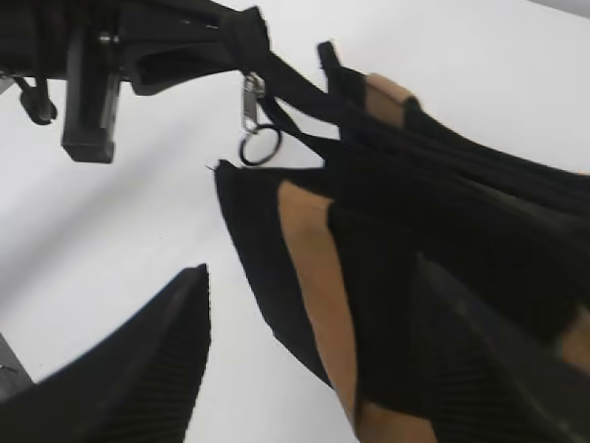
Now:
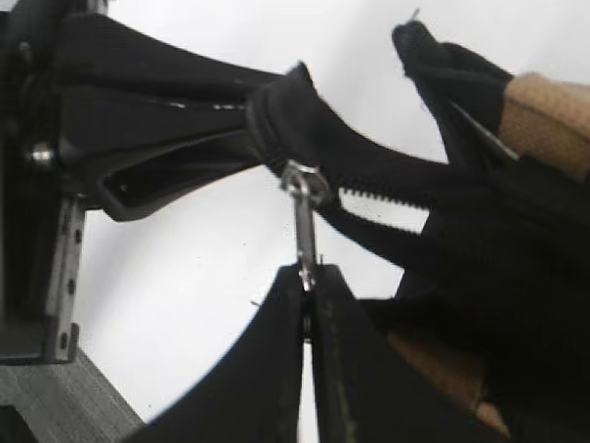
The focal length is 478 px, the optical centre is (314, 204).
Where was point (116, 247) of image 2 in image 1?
[48, 235]
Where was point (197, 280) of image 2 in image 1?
[118, 266]
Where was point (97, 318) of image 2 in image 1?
[10, 294]
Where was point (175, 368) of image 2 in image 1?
[76, 339]
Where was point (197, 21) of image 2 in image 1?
hidden
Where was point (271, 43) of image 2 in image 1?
[225, 99]
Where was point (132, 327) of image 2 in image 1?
[43, 303]
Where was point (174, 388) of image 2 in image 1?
[70, 357]
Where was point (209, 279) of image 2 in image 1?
[129, 266]
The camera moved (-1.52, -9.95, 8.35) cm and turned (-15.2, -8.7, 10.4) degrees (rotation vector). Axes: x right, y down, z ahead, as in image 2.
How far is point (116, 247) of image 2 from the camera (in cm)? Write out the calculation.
Match in image 1: (48, 235)
Lens distortion: small
With the camera's turn undone = (48, 235) rotated by (15.2, 8.7, -10.4) degrees = (133, 148)
Shift in y = 148 - 247 = -99 px
Pixels from centre = 148 - 204 = -56 px
Depth = (focal length * move down - pixels from centre * move ahead) / shift = (478 * (-9.95) - (-56) * 8.35) / (-99) = (-4756.1 - (-467.6)) / (-99) = -4288.5 / (-99) = 43.3 cm
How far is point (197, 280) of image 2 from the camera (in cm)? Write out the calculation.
Match in image 1: (118, 266)
Lens distortion: small
With the camera's turn undone = (118, 266) rotated by (15.2, 8.7, -10.4) degrees = (202, 165)
Shift in y = 165 - 280 = -115 px
Pixels from centre = 165 - 204 = -39 px
Depth = (focal length * move down - pixels from centre * move ahead) / shift = (478 * (-9.95) - (-39) * 8.35) / (-115) = (-4756.1 - (-325.65)) / (-115) = -4430.45 / (-115) = 38.5 cm
